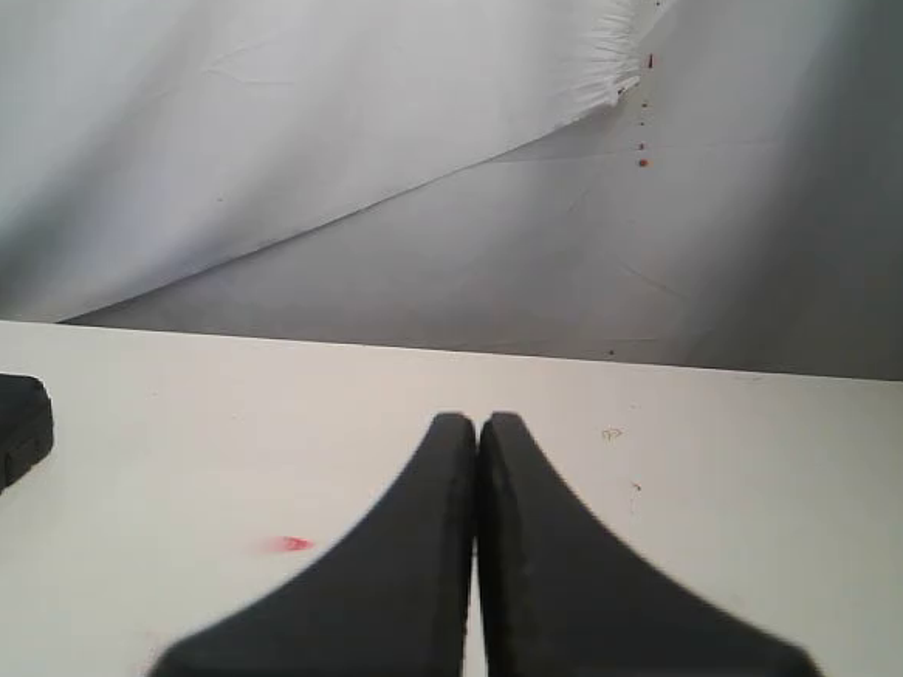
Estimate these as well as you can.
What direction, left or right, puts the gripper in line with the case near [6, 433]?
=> left
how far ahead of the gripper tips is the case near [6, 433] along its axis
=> around 31 cm
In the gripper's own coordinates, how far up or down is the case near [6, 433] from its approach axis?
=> 17 cm down
